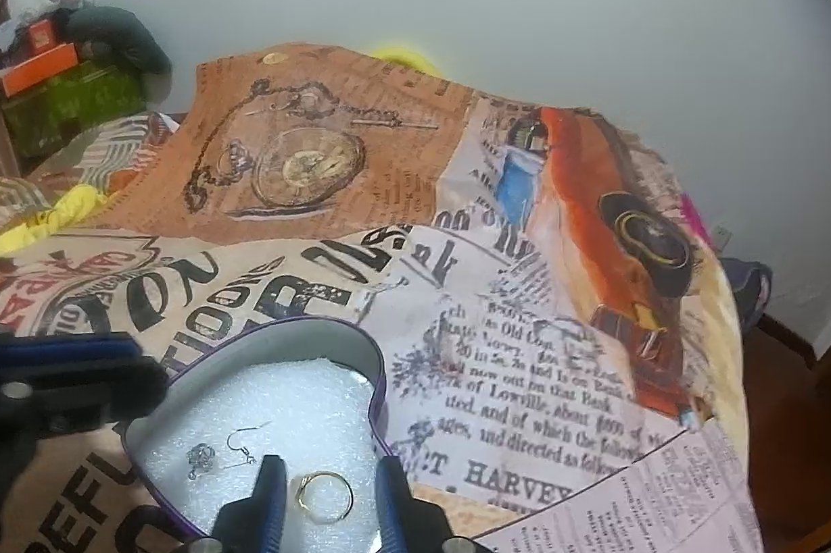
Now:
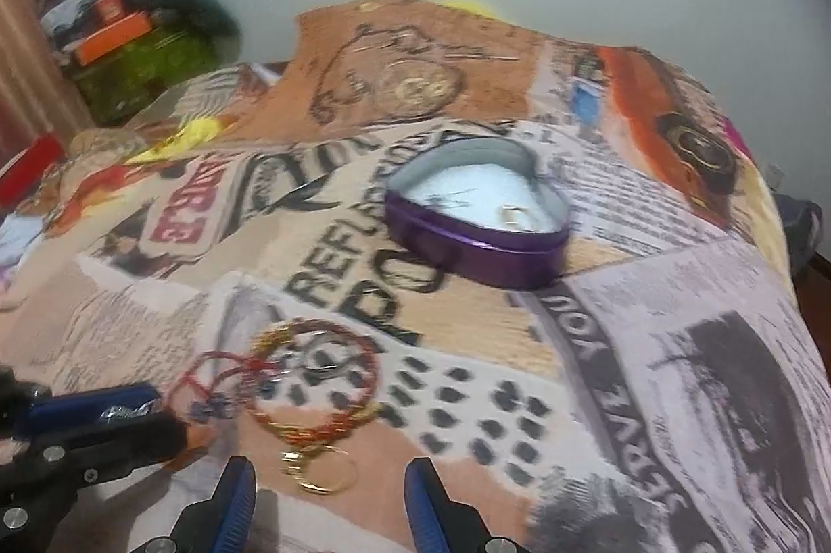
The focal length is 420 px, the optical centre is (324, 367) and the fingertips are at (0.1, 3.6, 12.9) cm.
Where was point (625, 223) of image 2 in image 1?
[525, 448]
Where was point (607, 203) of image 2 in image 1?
[504, 411]
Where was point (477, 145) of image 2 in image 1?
[298, 332]
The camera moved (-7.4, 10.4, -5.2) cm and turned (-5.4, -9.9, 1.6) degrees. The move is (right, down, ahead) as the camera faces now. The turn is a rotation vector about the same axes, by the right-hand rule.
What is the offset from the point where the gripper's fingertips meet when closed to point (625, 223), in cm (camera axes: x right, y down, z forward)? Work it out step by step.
Match in image 1: (525, 448)
Lens distortion: too large to triangulate
Depth by eye ~ 19.6 cm
Right of the camera ~ 18.4 cm
Down from the camera ~ -8.8 cm
From the fingertips = (right, down, depth) - fingertips = (18.4, -8.8, 19.6) - (0.1, 3.6, 12.9) = (18.3, -12.4, 6.7) cm
Between the fingers? no
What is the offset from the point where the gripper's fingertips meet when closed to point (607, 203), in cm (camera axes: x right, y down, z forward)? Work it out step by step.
Match in image 1: (504, 411)
Lens distortion: too large to triangulate
Depth by eye ~ 20.6 cm
Right of the camera ~ 18.0 cm
Down from the camera ~ -10.4 cm
From the fingertips = (right, down, depth) - fingertips = (18.0, -10.4, 20.6) - (0.1, 3.6, 12.9) = (17.9, -14.0, 7.7) cm
Between the fingers? no
